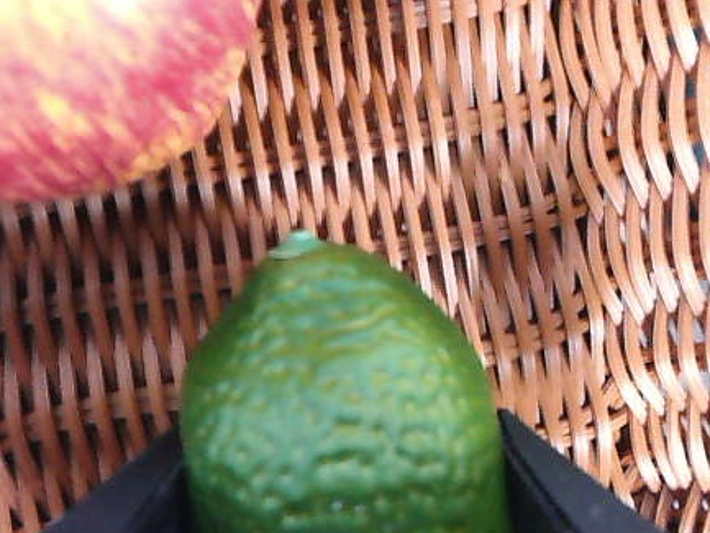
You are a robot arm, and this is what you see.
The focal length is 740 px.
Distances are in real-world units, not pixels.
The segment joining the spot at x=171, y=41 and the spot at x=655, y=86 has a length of 3.6 in.
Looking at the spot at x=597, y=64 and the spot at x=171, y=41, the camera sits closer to the spot at x=171, y=41.
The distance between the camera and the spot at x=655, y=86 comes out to 5.4 in.
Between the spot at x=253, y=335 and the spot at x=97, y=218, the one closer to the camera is the spot at x=253, y=335.
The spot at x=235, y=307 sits 4.5 in from the camera.
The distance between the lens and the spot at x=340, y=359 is 3.8 in.
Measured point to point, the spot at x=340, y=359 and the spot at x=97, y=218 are 2.8 in apart.
